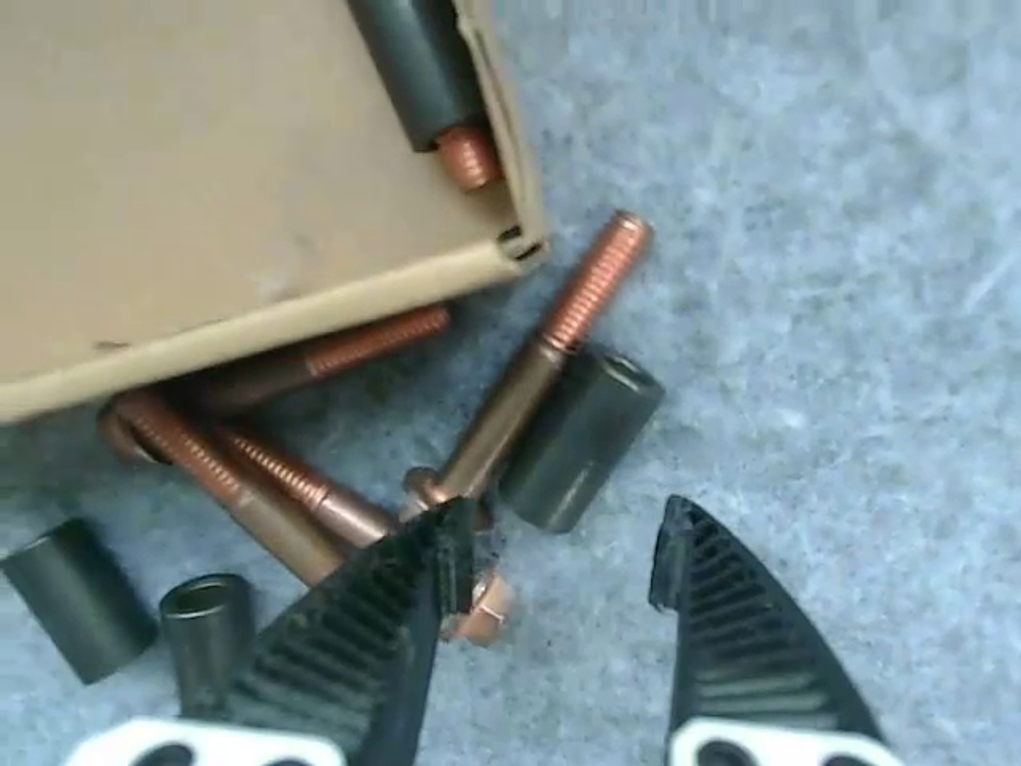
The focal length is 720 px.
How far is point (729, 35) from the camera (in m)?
0.127
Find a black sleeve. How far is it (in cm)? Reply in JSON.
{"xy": [583, 434], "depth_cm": 13.4}
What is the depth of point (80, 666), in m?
0.162
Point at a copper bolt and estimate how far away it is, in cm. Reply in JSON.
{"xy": [533, 366], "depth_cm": 13.8}
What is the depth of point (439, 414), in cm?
15.2
